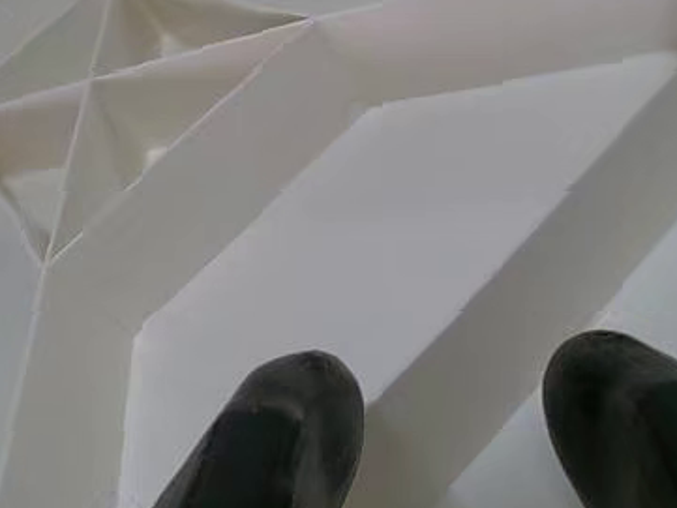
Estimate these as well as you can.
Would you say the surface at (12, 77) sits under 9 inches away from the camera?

no

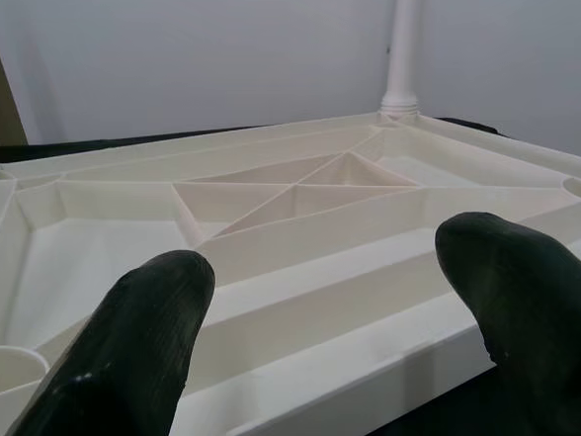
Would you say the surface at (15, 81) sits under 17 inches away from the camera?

no

